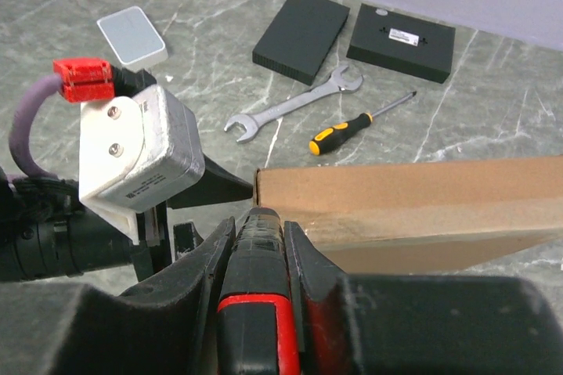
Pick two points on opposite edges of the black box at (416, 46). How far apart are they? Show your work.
True size ≈ 15.8 cm
Endpoints: (353, 30), (452, 56)
Apparent size = sqrt((452 - 353)^2 + (56 - 30)^2) = 102 px
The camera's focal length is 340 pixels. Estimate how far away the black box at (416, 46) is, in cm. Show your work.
Distance from the camera = focal length * true size / apparent size = 340 * 15.8 / 102 = 52.7 cm
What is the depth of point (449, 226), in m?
0.24
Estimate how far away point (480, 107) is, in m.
0.52
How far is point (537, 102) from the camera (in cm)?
52.9
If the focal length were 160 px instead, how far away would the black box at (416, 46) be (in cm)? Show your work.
Distance from the camera = focal length * true size / apparent size = 160 * 15.8 / 102 = 24.8 cm
